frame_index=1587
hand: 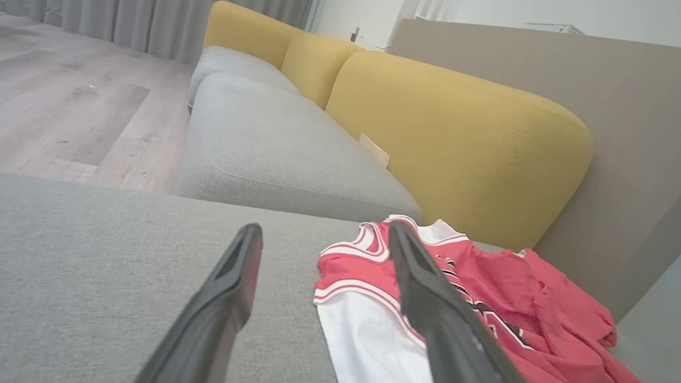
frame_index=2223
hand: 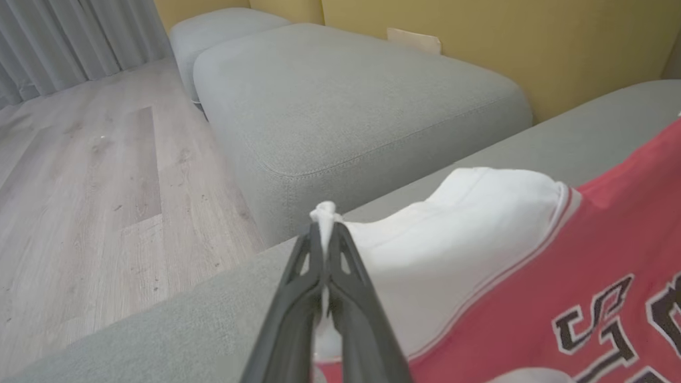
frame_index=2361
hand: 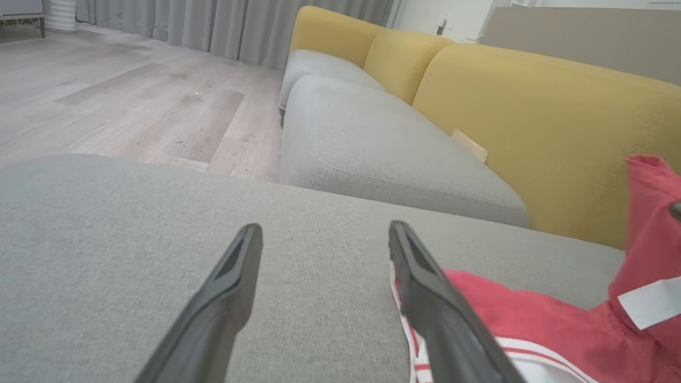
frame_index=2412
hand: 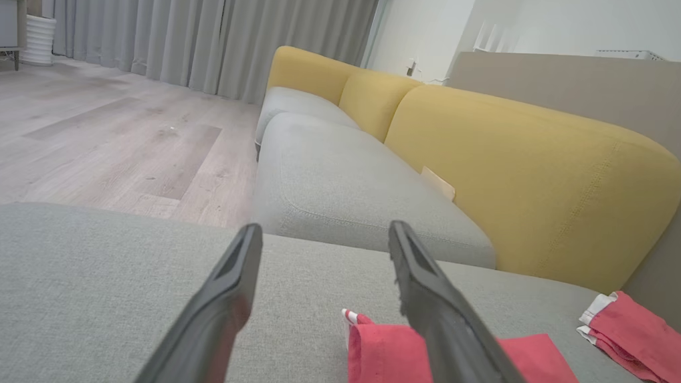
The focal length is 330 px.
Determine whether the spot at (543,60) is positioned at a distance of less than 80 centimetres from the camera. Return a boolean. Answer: false
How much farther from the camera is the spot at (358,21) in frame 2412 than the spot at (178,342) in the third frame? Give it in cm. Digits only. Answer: 349.7
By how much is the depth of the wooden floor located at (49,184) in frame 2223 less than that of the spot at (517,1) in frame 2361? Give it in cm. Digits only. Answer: 39.9
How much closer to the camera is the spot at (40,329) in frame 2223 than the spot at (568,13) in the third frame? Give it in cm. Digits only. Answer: 54.2
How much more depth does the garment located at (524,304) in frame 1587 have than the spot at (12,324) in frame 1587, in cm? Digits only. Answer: 19.7
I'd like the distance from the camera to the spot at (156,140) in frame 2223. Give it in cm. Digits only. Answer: 152.4
